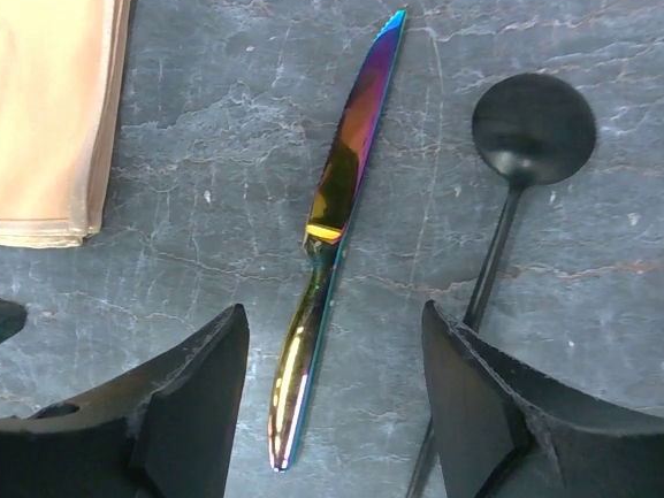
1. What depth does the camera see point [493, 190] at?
216 mm
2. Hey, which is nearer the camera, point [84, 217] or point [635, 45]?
point [635, 45]
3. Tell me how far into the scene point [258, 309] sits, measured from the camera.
236 mm
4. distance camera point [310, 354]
226 mm
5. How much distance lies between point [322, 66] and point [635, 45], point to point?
134 mm
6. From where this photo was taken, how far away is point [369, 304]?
225 mm
